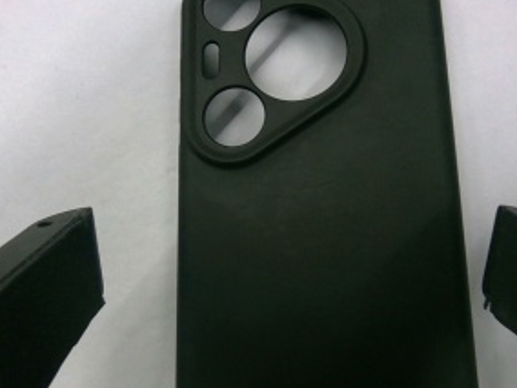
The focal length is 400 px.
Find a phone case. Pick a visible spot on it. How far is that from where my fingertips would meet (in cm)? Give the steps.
Where the fingertips would meet: at (293, 217), depth ≈ 11.4 cm
Phone case: at (321, 246), depth ≈ 11.1 cm
Forward = object depth - fingertip depth = 11.1 - 11.4 = -0.3 cm
Right of the fingertips ≈ 0.7 cm
Down from the fingertips ≈ 0.8 cm
Distance = √(forward² + right² + down²) = √((-0.3)² + 0.7² + 0.8²) = 1.1 cm
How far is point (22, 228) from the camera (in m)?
0.129
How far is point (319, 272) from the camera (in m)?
0.110
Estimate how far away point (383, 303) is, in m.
0.107
